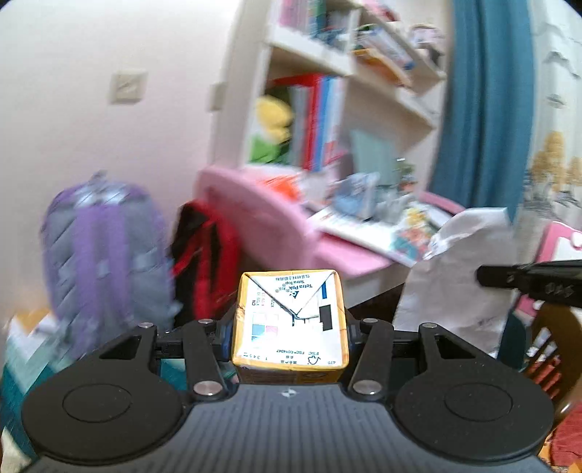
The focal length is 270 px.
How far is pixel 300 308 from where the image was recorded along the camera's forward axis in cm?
10.8

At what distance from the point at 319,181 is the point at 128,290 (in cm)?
59.4

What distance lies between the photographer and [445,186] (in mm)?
1229

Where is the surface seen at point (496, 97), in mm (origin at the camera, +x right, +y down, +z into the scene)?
(1018, -705, 887)

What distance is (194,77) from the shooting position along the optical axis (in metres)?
0.64

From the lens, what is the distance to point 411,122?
126.2cm

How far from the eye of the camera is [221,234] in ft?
2.02

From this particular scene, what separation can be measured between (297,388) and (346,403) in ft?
0.04

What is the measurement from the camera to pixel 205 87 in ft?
2.21

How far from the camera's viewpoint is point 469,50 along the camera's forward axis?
903mm

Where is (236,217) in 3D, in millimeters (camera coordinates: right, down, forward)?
(-121, -59, 644)

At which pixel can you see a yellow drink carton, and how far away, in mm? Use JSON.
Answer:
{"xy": [290, 320], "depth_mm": 104}

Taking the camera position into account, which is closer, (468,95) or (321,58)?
(321,58)

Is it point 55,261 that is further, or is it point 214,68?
point 214,68

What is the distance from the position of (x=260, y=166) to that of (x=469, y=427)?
0.67m

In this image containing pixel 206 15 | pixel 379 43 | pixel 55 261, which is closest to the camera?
pixel 55 261

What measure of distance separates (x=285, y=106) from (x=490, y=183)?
1.08 meters

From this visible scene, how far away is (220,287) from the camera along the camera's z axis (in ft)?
2.06
